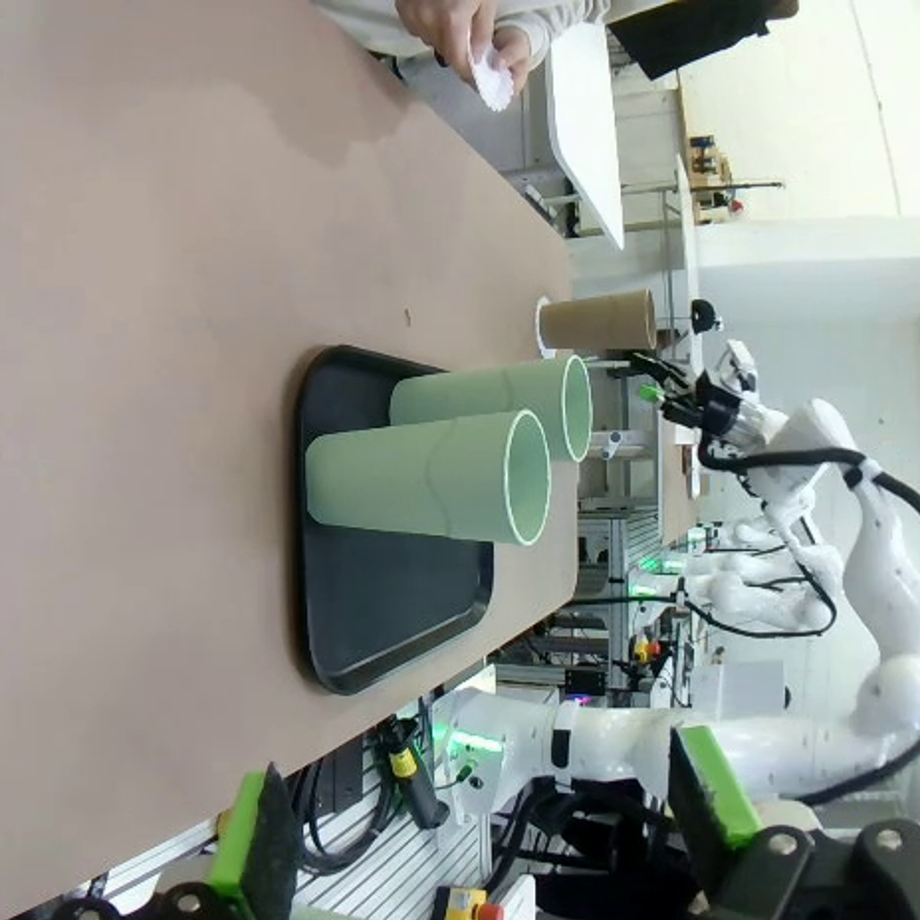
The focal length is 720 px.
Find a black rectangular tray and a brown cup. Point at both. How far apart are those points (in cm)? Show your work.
Black rectangular tray: at (385, 595), depth ≈ 61.3 cm
Brown cup: at (619, 322), depth ≈ 96.0 cm
Gap across the image ≈ 42.2 cm
Depth gap = 96.0 − 61.3 = 34.7 cm
Straight-line distance = √(gap across the image² + depth gap²) = √(42.2² + 34.7²) = 54.6 cm
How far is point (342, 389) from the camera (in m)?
0.54
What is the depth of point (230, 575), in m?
0.43
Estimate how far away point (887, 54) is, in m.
2.92
